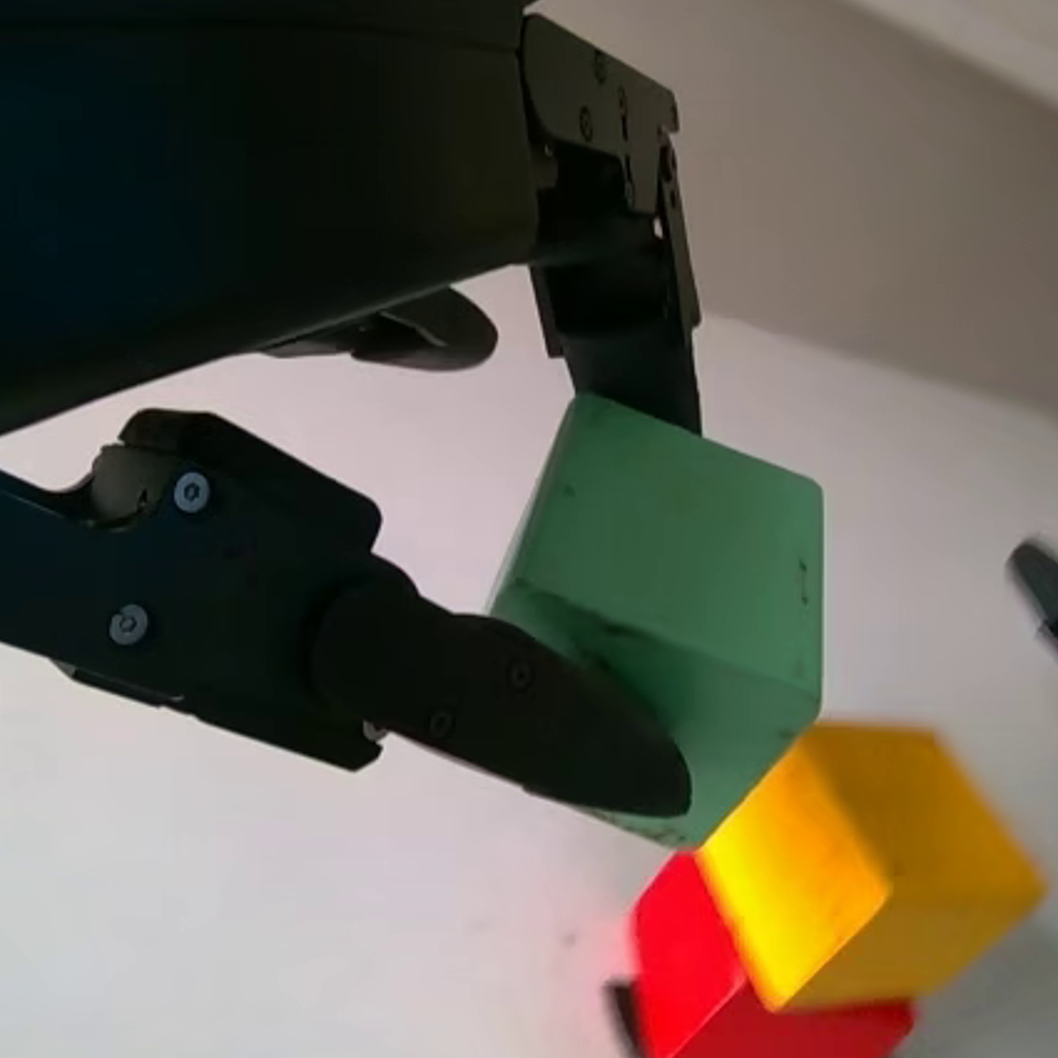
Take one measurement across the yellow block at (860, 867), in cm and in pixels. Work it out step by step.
Physical size ≈ 6.5 cm
Edges: (741, 959), (972, 782)
Size in the image = √((972 - 741)² + (959 - 782)²) = 291 px
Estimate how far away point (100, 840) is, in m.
0.23
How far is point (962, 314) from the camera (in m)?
0.67
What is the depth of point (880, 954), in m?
0.20
